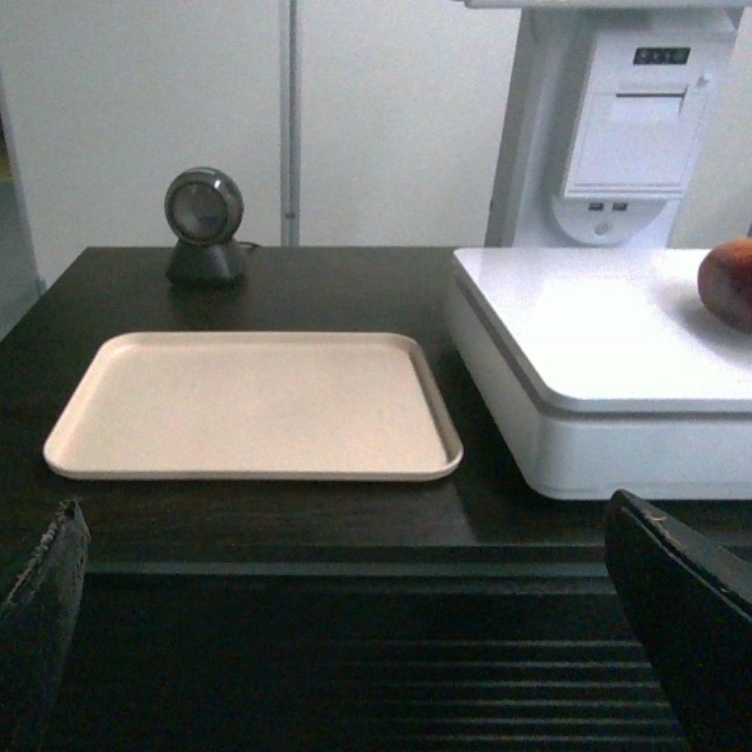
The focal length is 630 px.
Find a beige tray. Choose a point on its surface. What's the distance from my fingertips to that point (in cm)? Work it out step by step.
Where the fingertips would meet: at (342, 531), depth ≈ 10.0 cm
Beige tray: at (287, 406), depth ≈ 51.9 cm
Ahead = object depth − fingertip depth = 51.9 − 10.0 = 41.9 cm
Right of the fingertips ≈ -0.9 cm
Down from the fingertips ≈ -0.9 cm
Straight-line distance = √(ahead² + right² + down²) = √(41.9² + (-0.9)² + (-0.9)²) = 41.9 cm
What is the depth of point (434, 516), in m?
0.405
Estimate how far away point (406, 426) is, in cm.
49.0
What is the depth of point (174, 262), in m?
0.761
